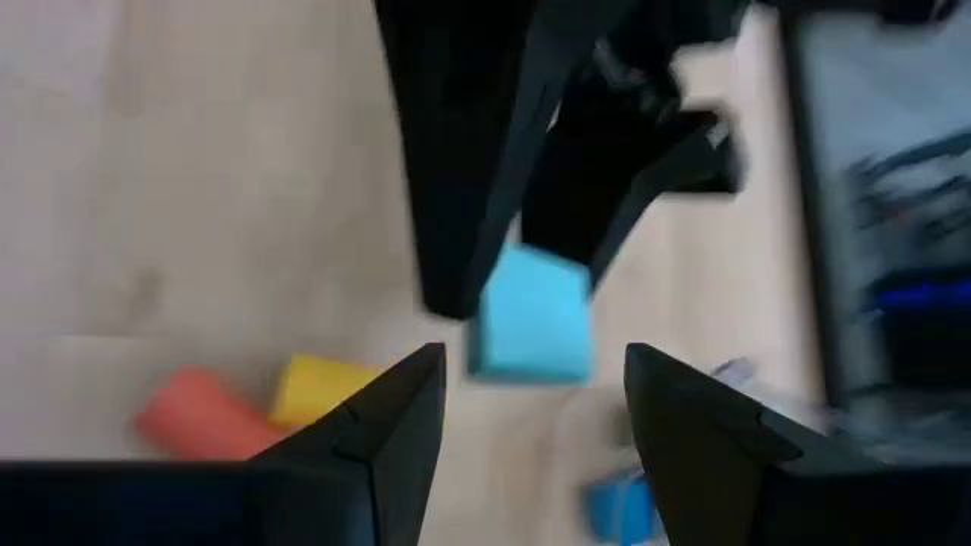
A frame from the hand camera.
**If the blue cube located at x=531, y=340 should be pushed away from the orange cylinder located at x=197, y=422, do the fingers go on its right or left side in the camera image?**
Left

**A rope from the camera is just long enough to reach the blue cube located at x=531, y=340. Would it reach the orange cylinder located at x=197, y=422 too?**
No

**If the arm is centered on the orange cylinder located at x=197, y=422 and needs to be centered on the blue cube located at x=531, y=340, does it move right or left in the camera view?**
Right

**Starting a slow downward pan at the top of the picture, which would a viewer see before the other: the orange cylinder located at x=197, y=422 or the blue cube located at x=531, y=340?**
The blue cube

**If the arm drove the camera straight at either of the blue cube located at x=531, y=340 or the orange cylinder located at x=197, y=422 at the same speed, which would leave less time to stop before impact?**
The blue cube

